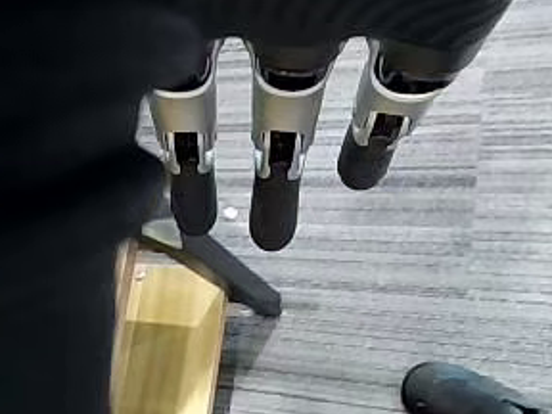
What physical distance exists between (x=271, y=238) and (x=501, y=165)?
1.540ft

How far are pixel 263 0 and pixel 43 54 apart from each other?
0.104 feet

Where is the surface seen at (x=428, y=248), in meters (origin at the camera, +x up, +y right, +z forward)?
(-0.042, 0.148, 0.578)

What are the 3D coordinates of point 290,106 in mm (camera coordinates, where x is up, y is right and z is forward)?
(21, 3, 126)

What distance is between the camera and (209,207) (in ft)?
0.510

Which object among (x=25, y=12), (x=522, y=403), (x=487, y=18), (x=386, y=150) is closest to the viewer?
(x=25, y=12)

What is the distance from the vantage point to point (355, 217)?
60.7 centimetres

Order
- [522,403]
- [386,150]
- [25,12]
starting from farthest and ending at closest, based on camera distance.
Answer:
[522,403] → [386,150] → [25,12]

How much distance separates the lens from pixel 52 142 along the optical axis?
49 millimetres

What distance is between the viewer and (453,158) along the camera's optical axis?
1.972 feet

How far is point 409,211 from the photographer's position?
23.41 inches

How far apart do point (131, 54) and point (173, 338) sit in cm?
48.3

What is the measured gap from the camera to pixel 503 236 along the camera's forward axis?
56.4 cm

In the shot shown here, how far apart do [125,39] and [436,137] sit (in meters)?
0.592

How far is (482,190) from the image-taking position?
583 millimetres

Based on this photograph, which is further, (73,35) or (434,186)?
(434,186)

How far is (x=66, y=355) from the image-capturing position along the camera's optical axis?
5.5cm

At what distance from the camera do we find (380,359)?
1.819 ft

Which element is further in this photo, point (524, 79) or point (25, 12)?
point (524, 79)

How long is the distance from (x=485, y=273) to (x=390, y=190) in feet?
0.404

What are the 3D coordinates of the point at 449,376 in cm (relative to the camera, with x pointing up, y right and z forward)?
(-15.2, 15.4, 51.7)

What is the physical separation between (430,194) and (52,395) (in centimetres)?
56.8
